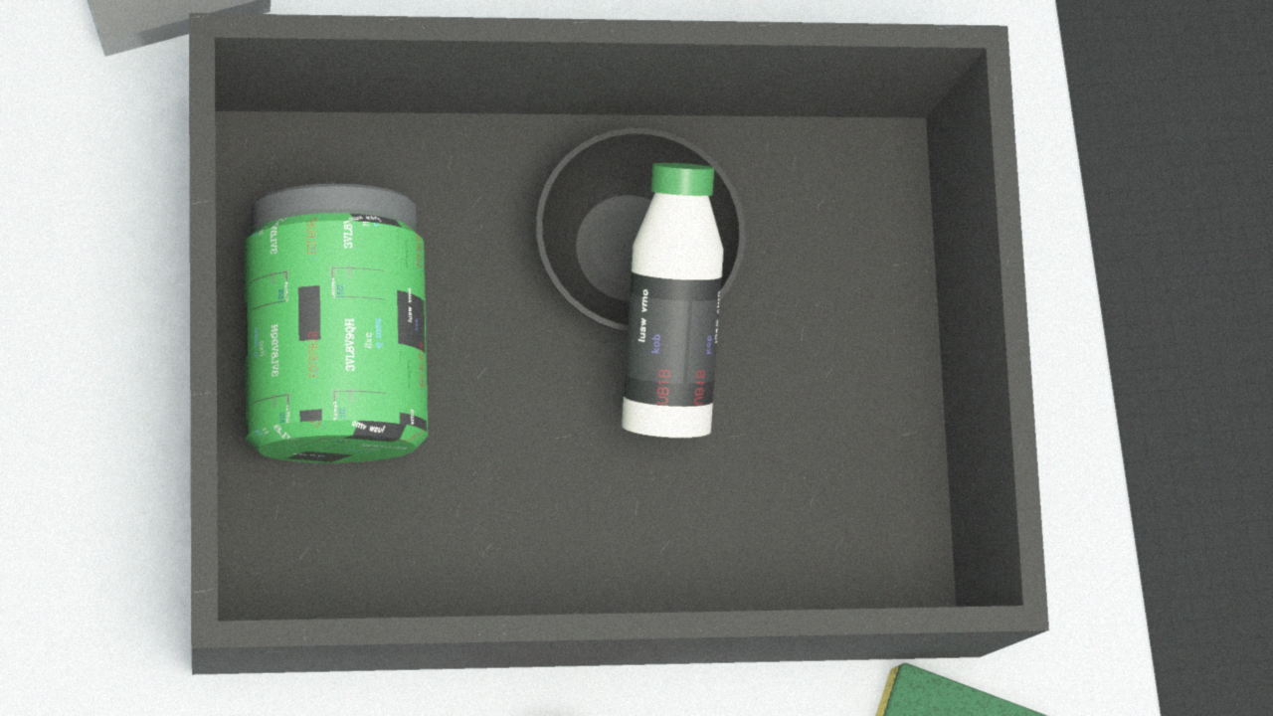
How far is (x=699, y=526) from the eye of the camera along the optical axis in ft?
4.62

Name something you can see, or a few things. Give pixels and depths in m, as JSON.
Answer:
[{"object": "jar", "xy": [334, 325], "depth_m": 1.312}]

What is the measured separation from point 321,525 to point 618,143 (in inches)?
9.66

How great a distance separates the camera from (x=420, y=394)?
1.34 meters

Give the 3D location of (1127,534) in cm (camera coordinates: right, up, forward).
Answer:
(25.7, -9.2, 144.6)

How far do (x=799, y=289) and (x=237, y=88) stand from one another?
0.31 m

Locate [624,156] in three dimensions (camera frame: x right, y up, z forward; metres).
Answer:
(-0.006, 0.104, 1.421)

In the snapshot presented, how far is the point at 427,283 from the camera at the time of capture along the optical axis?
4.639 feet

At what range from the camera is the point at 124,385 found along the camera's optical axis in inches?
54.42

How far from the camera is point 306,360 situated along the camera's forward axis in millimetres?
1310

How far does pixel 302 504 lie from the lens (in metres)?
1.38

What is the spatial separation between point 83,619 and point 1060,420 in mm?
513

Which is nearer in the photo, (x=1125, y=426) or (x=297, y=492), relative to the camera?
(x=297, y=492)

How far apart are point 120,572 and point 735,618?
311mm

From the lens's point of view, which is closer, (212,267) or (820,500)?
(212,267)

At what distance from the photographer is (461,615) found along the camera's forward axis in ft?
4.53

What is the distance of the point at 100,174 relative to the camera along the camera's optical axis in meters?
1.40

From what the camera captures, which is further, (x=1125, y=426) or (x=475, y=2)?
(x=1125, y=426)
